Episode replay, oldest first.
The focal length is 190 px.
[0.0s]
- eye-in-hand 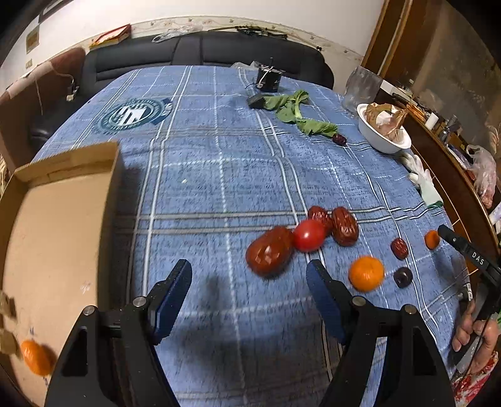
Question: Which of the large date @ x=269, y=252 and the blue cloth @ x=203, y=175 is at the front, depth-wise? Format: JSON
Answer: {"estimate": "large date"}

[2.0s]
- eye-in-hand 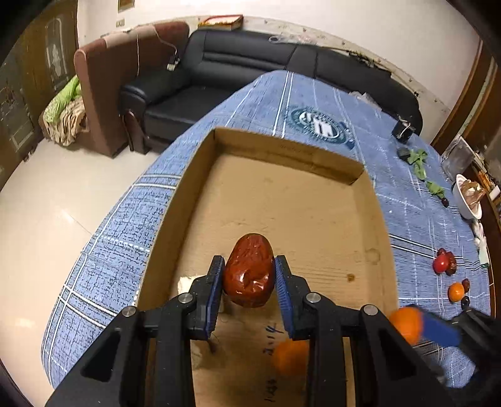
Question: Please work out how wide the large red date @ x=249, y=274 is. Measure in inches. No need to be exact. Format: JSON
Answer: {"estimate_in": 1}

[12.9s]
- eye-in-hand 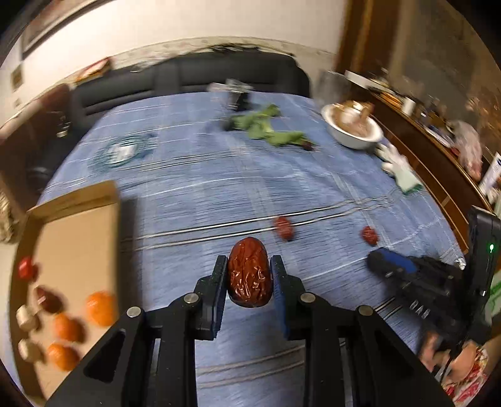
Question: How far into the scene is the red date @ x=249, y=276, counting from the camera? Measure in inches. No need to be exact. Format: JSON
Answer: {"estimate_in": 4}

